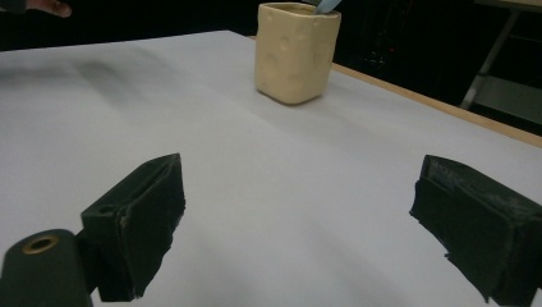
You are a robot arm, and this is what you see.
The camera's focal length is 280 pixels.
- Depth reading at the point at column 409, row 97? I need it in inches.
- Roughly 17.4 inches
- how far the point at column 413, row 67 from the point at column 439, row 113
I need it in inches.
- Roughly 57.4 inches
- How far from the point at column 244, row 101 is the point at column 357, row 256? I need it in inches.
- Roughly 9.6 inches
- I want to know how far the point at column 271, row 216 is from the point at column 203, row 214. I need it in inches.
- Roughly 2.0 inches
- How far away from the viewer does the point at column 439, row 113 sit? I need it in inches.
- Roughly 15.4 inches
- Distance from camera to the point at column 271, row 216: does it exceed 17 inches?
- No
- Is the point at column 413, row 67 set back farther from the camera than the point at column 244, row 101?
- Yes
- Camera distance of the point at column 357, row 256? I need it in inches.
- Roughly 7.4 inches
